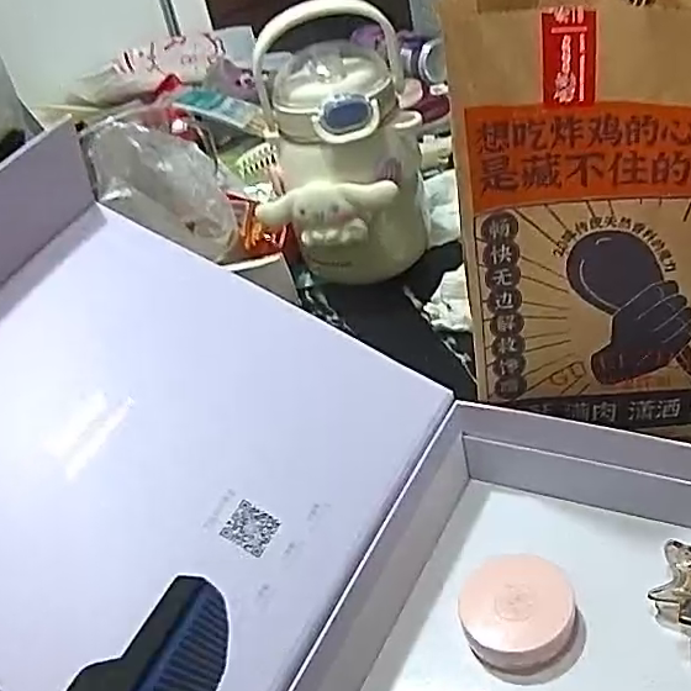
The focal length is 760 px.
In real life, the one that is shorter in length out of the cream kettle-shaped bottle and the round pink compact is the round pink compact.
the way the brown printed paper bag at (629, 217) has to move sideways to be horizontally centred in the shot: left.
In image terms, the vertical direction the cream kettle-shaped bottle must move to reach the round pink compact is down.
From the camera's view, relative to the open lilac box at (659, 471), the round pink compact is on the left.
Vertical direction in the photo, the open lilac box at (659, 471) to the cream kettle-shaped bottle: up.
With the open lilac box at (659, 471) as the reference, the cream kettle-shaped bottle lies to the left in the picture.
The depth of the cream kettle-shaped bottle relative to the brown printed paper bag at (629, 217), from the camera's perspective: farther.
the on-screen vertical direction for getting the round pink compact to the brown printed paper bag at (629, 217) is up
